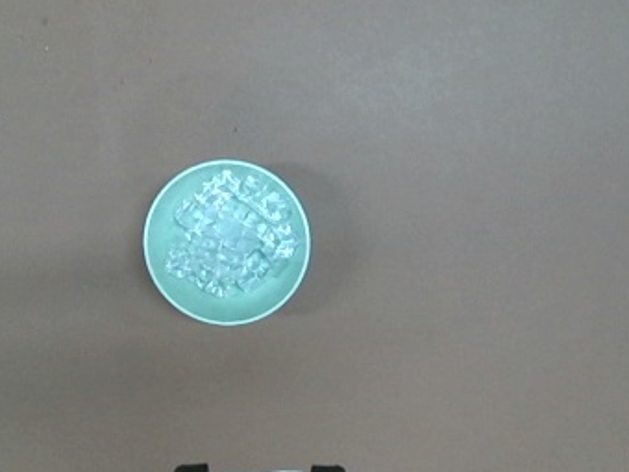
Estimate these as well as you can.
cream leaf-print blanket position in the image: no cream leaf-print blanket in view
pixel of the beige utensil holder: no beige utensil holder in this image
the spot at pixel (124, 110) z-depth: 61.3 centimetres
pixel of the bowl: (160, 241)
